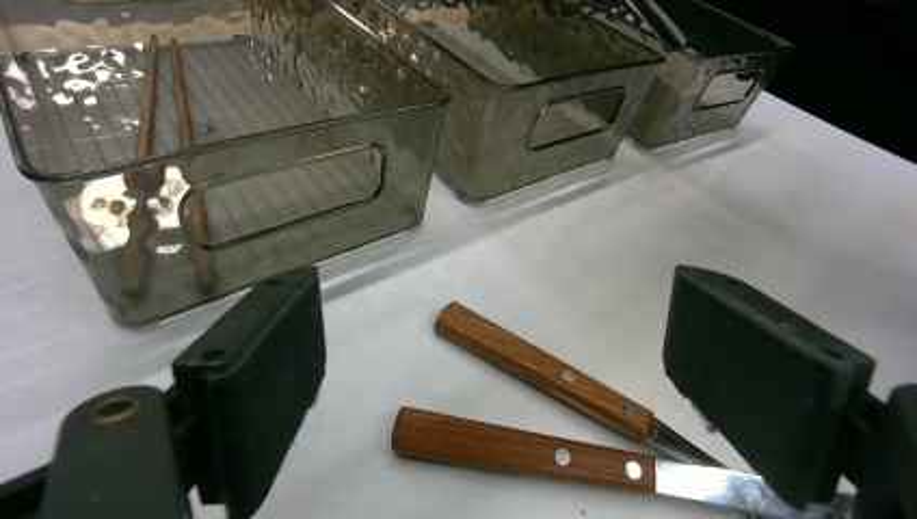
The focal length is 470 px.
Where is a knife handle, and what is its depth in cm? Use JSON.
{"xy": [463, 327], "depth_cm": 20.7}
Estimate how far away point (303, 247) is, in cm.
21.5
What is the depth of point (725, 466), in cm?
18.9
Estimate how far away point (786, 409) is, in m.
0.071
